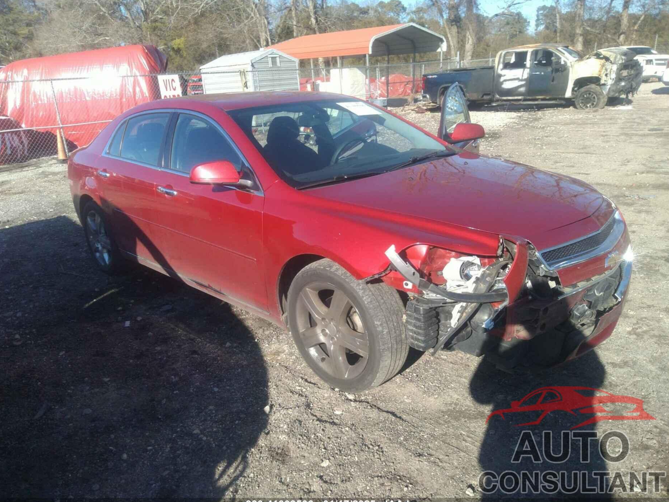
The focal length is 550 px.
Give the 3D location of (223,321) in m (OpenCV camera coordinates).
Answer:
(-0.91, 0.58, 4.47)

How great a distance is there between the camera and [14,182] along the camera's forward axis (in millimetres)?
11532

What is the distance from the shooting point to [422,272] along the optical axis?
9.11 ft

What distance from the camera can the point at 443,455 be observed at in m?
2.79

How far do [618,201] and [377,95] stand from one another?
60.9ft

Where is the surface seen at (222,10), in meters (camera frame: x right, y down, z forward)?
(-7.74, -16.62, 37.83)

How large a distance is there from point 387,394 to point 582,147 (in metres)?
10.0

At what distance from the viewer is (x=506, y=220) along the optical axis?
282 cm

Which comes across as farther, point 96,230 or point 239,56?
point 239,56

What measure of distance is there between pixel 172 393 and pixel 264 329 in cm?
97

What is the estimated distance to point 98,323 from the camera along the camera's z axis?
4.59 meters

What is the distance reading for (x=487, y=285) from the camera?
265 centimetres

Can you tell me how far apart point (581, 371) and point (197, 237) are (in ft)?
9.11

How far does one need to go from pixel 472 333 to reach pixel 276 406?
1265 millimetres

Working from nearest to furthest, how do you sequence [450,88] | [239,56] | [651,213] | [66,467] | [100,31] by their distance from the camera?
[66,467], [450,88], [651,213], [239,56], [100,31]

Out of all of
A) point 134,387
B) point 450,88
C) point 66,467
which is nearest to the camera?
point 66,467

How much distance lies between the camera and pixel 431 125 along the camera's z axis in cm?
1704

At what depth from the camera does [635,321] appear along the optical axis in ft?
13.1

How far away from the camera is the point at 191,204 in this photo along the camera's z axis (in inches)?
156

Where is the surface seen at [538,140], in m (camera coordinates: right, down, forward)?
(4.77, -2.60, 12.78)

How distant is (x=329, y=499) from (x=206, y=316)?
2357 millimetres

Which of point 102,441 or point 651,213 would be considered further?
point 651,213

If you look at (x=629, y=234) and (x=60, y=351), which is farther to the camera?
(x=629, y=234)
